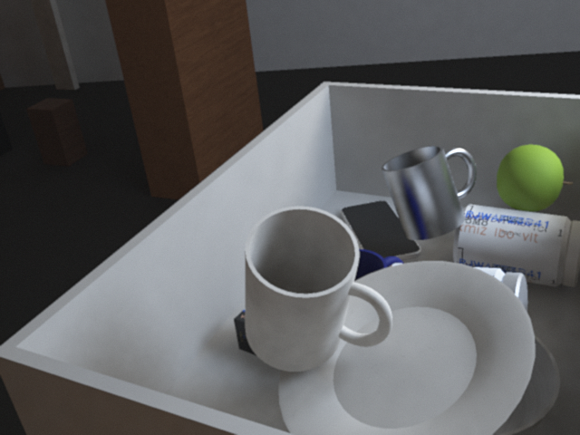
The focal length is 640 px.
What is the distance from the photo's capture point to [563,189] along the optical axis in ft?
2.70

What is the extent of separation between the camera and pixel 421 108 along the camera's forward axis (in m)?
0.85

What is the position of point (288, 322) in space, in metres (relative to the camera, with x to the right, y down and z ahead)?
(-0.001, 0.075, 0.462)

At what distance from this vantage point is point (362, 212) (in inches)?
35.36

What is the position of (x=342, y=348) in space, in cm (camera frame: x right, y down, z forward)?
(4.4, 11.0, 53.7)

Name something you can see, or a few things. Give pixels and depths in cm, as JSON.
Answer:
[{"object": "mug", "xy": [428, 190], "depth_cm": 68.6}, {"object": "jar", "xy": [520, 244], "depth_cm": 69.5}, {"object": "plate", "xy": [424, 362], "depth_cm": 49.0}]

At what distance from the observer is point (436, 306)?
52.7 centimetres

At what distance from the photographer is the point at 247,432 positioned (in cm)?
37.1

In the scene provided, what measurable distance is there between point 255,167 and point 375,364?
31.2 centimetres

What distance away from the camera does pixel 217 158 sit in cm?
247.4

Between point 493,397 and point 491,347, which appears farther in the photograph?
point 491,347

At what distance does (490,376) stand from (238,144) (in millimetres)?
2235

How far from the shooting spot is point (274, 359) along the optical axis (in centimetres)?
51.2

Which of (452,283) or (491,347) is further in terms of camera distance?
(452,283)

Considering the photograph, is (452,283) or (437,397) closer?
(437,397)

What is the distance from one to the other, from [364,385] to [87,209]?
2147 mm

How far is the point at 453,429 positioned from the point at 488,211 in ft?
1.16

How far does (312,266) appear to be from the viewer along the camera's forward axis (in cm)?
54.0
